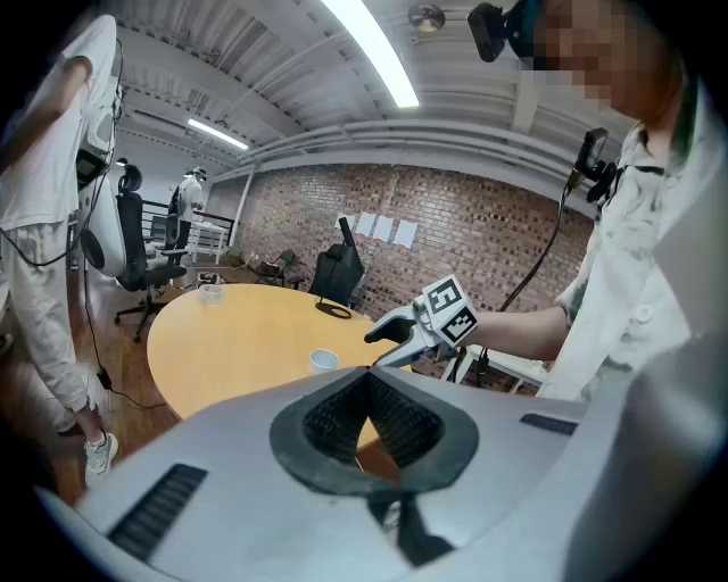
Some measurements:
Which one is more distant from the lens: the point at <408, 188> or the cup seen at <325, 362>? Use a full sentence. -> Of the point at <408, 188> and the cup seen at <325, 362>, the one farther from the camera is the point at <408, 188>.
Please compare the point at <223, 186> and the point at <404, 222> and say which is nearer to the camera. Use a full sentence. -> The nearer to the camera, of the point at <223, 186> and the point at <404, 222>, is the point at <404, 222>.
Order the point at <216, 204> and the point at <476, 265> by distance to the camera: which is closest? Use a full sentence. -> Comparing how far the point at <216, 204> and the point at <476, 265> are from the camera, the nearer is the point at <476, 265>.
depth from camera for the point at <491, 180>
Round it. Use a full sentence. -> Looking through the camera, the point at <491, 180> is about 1.4 m away.
Depth reading at the point at <476, 285>? Round it. Tell me briefly. -> The point at <476, 285> is at a depth of 1.5 m.
